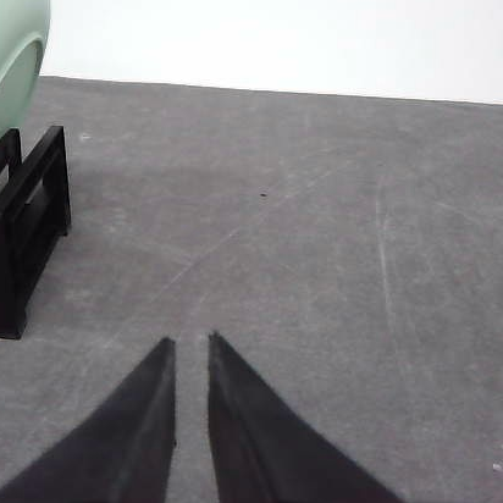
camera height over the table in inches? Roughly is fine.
Roughly 8 inches

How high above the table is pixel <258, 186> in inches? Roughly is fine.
Roughly 0 inches

